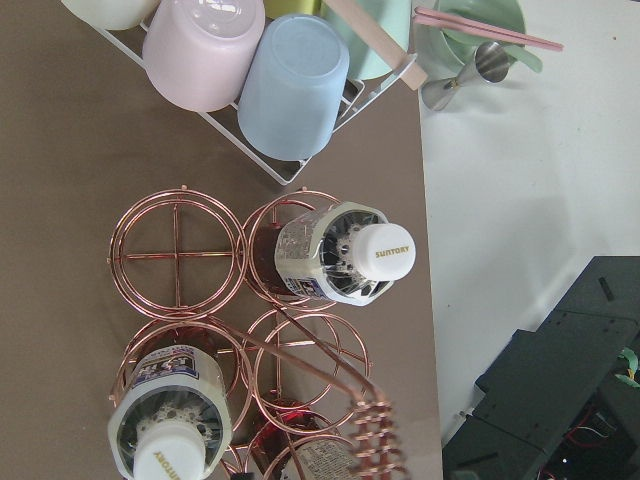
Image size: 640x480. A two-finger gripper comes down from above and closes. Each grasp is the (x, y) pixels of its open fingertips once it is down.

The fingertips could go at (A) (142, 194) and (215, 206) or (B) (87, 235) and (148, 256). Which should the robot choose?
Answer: B

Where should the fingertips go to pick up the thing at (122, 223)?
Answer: [[135, 235], [182, 174]]

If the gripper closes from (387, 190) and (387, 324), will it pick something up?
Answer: Yes

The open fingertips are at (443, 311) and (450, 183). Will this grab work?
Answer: No

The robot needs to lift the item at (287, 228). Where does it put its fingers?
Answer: [[339, 197], [368, 317]]

